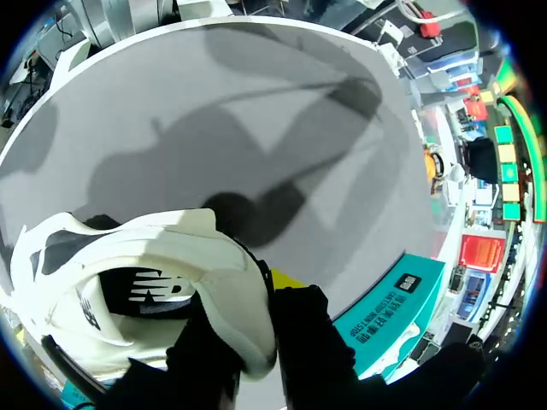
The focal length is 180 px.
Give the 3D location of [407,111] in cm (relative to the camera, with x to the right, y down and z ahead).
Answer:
(46.0, -30.0, 39.6)

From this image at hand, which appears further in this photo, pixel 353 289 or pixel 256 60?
pixel 353 289

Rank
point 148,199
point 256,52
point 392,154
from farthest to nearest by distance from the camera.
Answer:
point 392,154, point 256,52, point 148,199

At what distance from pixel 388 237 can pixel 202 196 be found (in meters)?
0.393

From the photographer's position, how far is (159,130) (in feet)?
0.616

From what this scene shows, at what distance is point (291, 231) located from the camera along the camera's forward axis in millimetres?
253

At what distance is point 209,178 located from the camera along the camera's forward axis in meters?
0.214

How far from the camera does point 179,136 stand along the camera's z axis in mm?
198

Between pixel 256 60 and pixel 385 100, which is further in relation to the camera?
pixel 385 100

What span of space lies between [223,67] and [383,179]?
1.217 feet

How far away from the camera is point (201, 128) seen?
0.207 metres

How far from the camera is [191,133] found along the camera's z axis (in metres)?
0.203

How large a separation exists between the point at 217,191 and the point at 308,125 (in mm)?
171

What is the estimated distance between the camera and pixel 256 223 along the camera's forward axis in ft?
0.772

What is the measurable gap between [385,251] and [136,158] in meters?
0.499

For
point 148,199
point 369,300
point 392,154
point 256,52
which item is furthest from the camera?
point 392,154

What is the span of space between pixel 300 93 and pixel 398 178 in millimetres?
311

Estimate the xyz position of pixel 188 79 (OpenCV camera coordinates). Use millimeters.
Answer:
(-110, -175, 195)

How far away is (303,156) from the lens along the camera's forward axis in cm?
25.7

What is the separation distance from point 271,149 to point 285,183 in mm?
51

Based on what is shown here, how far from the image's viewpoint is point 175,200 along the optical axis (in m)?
0.200

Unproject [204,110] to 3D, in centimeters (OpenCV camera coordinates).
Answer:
(-8.1, -12.2, 20.7)

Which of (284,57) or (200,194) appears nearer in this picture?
(200,194)
